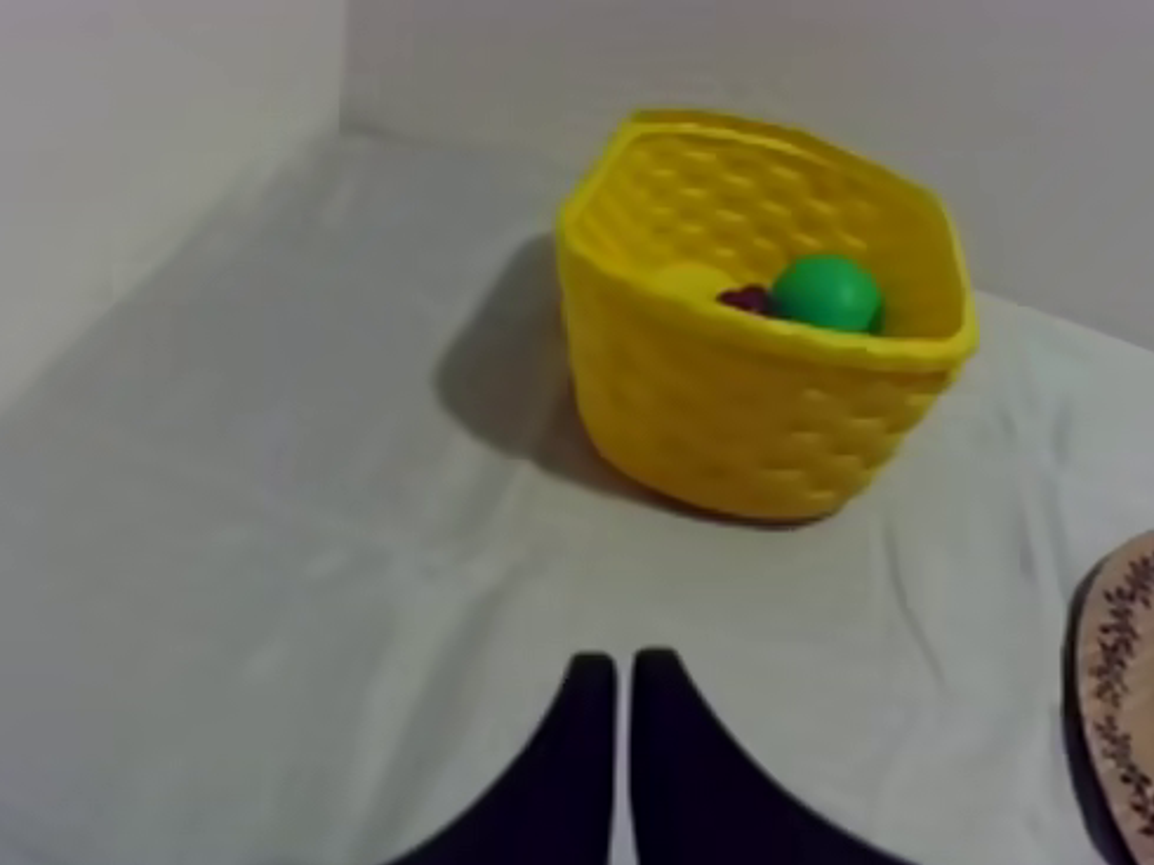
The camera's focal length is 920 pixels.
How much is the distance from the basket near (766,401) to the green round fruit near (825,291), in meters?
It's about 0.132 meters.

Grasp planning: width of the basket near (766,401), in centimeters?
Maybe 17.2 centimeters.

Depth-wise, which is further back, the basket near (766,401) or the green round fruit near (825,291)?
It would be the green round fruit.

